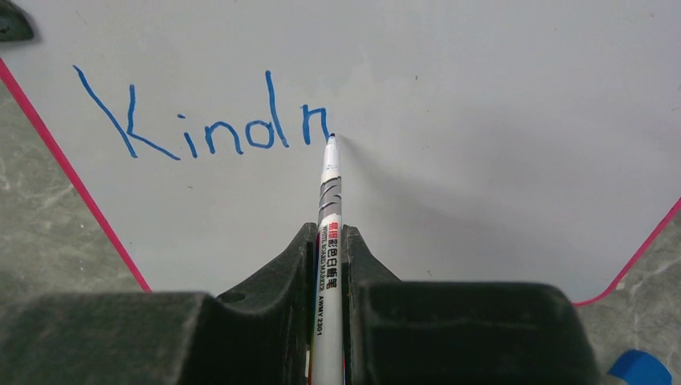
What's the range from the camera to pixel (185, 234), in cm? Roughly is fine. 24 centimeters
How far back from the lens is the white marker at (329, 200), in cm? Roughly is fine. 15 centimeters
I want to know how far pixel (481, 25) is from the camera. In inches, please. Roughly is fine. 7 inches
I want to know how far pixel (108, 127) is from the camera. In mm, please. 189 millimeters
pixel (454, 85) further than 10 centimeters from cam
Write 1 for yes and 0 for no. 1
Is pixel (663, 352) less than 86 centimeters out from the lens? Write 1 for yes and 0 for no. 1
